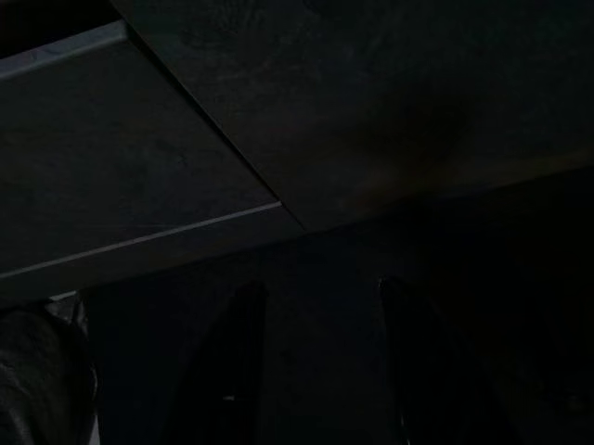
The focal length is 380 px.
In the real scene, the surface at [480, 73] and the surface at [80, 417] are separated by 0.802 m, point to point.
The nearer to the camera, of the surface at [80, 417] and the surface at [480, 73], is the surface at [480, 73].
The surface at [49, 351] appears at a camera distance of 0.650 m.
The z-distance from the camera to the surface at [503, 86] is 0.195 m.
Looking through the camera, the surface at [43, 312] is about 0.692 m away.
